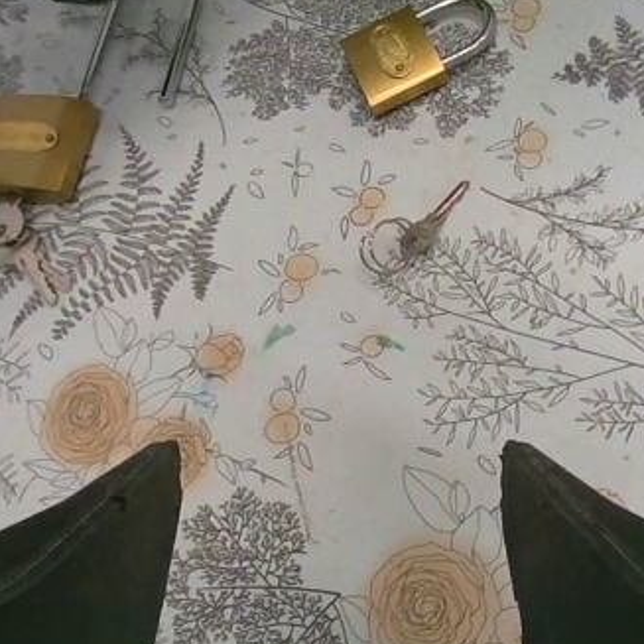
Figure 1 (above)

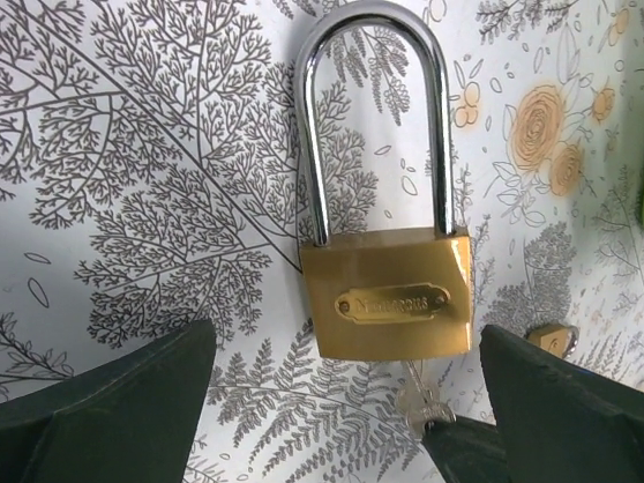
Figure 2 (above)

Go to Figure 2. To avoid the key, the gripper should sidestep left.
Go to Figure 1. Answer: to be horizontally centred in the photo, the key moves left.
